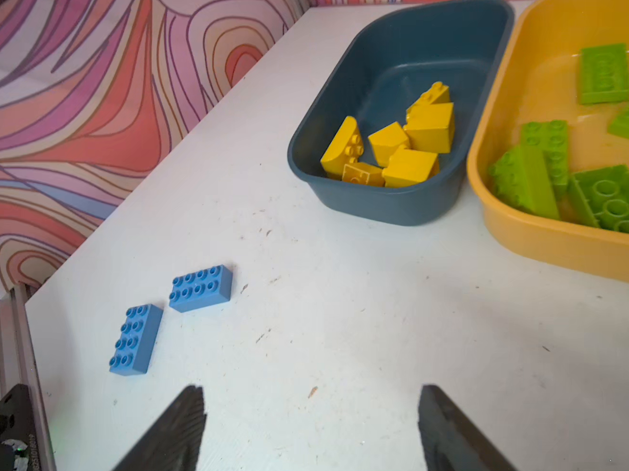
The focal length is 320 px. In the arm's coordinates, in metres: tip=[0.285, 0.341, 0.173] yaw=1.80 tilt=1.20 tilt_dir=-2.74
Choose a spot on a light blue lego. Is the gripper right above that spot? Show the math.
Light blue lego: pixel (198, 290)
Spot straight below the gripper: (399, 459)
Gap right in the image ≈ -0.174 m
Gap up in the image ≈ 0.139 m
Image right, in the arm's axes = (cos(yaw), sin(yaw)) = (cos(1.80), sin(1.80)) = (-0.227, 0.974)
Image up, in the arm's axes = (-sin(yaw), cos(yaw)) = (-0.974, -0.227)
Move = gap right × image right + gap up × image up = -0.174 × (-0.227, 0.974) + 0.139 × (-0.974, -0.227) = (-0.096, -0.201) m
Goal = tip + move = (0.285, 0.341) + (-0.096, -0.201) = (0.189, 0.140) m
Distance to move = √((-0.096)² + (-0.201)²) = 0.223 m
Lined up (within 0.02 m)? 0.223 ≥ 0.02, so no
